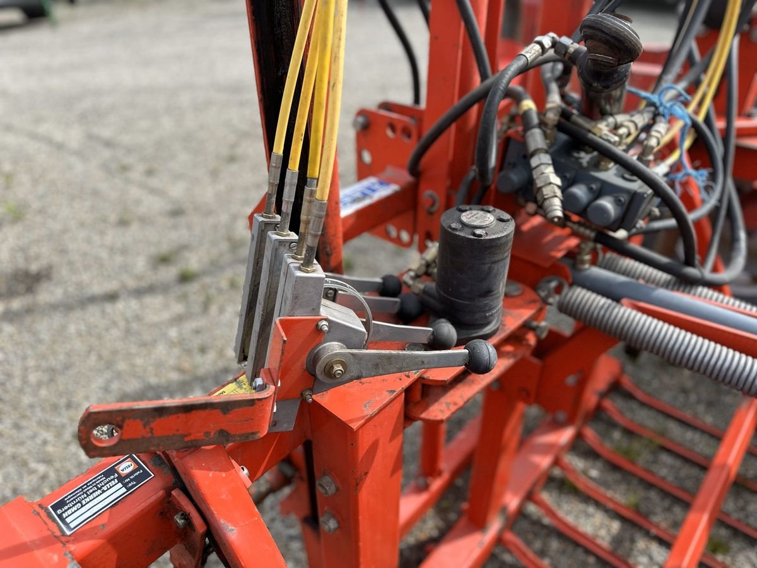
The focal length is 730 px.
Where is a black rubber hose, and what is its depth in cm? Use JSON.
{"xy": [727, 149], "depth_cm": 103.8}
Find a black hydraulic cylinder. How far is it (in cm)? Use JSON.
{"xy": [470, 270], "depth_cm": 74.8}
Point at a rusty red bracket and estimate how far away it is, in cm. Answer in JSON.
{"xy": [177, 423], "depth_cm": 63.1}
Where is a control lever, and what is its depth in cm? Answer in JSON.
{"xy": [395, 360], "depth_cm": 71.4}
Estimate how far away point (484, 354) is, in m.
0.715
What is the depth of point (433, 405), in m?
0.801
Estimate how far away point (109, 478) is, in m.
0.671
